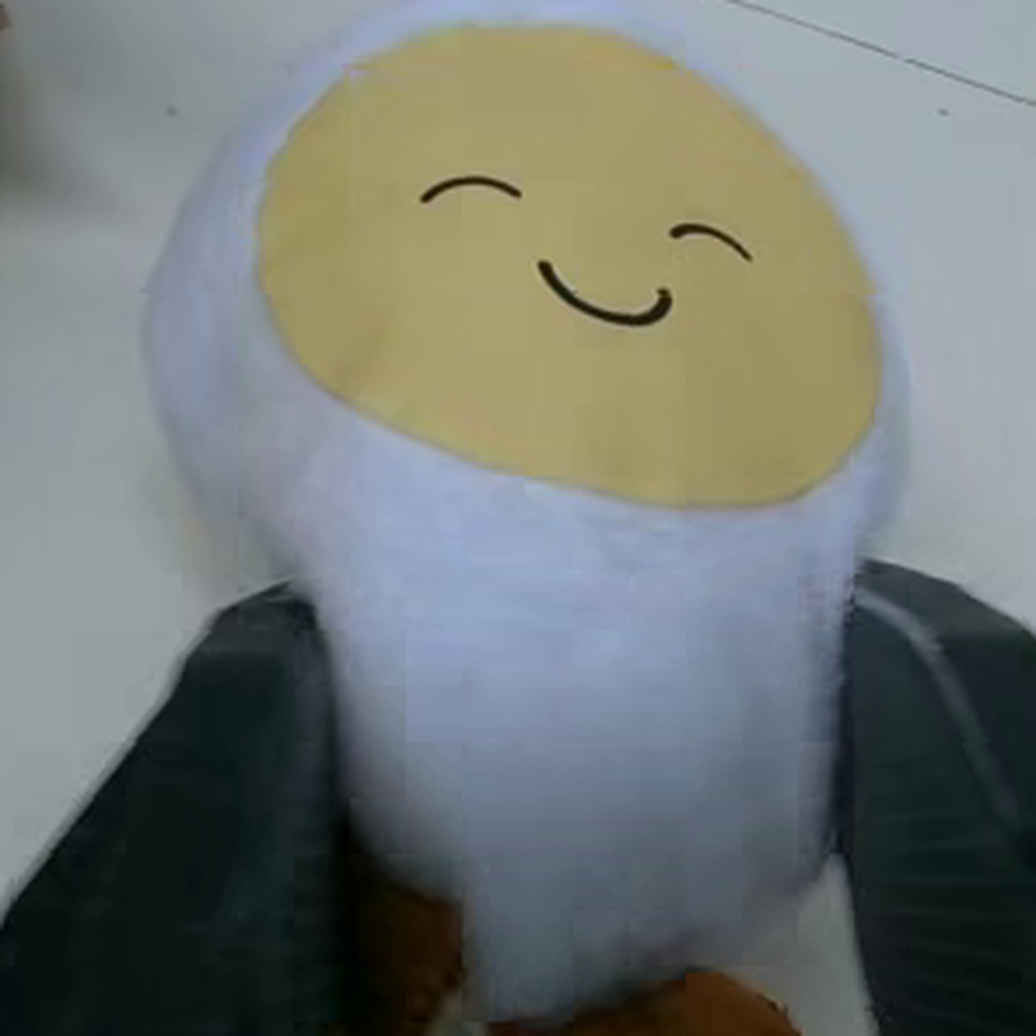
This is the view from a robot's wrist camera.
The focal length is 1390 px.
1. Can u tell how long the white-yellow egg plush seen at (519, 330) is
0.073 meters
